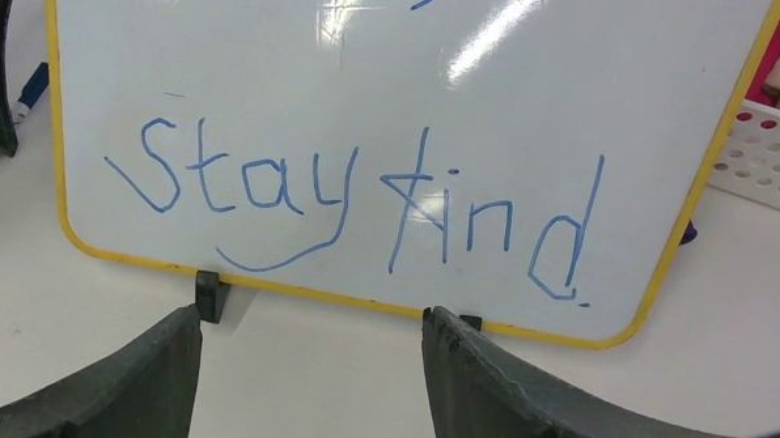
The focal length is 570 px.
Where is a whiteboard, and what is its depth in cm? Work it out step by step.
Position in the image: (390, 123)
Opposite edges: (55, 142), (721, 142)
Size in pixels = 721 - 55 = 666 px
Actual size ≈ 35.0 cm
Distance = focal length * actual size / size in pixels = 570 * 35.0 / 666 = 30.0 cm
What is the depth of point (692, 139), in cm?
27.5
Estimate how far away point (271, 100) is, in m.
0.295
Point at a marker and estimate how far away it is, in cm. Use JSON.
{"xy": [35, 86], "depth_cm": 43.7}
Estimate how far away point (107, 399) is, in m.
0.085
